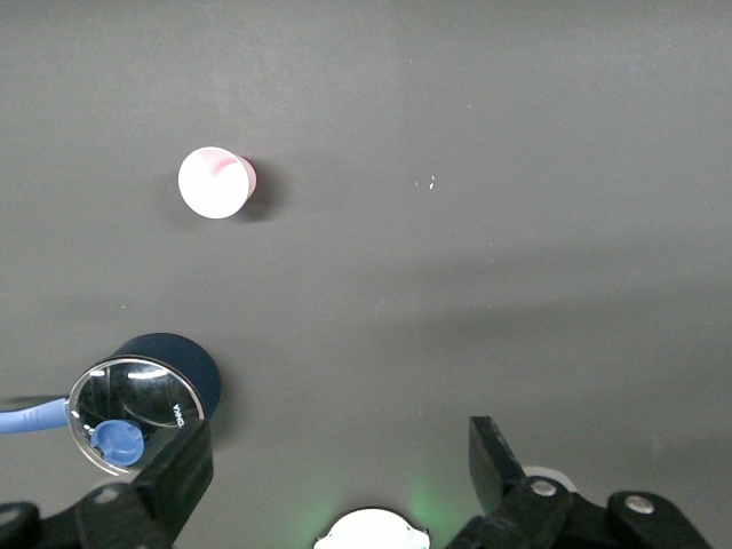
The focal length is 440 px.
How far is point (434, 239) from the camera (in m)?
0.585
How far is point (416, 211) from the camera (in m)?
0.574
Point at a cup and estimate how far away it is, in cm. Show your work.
Pixel: (215, 182)
Edge pixels: (180, 166), (247, 199)
Apparent size = √((247 - 180)² + (199 - 166)²) = 75 px
Real size ≈ 8.1 cm
Distance = focal length × real size / apparent size = 440 × 8.1 / 75 = 47.5 cm
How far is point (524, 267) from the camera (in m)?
0.597
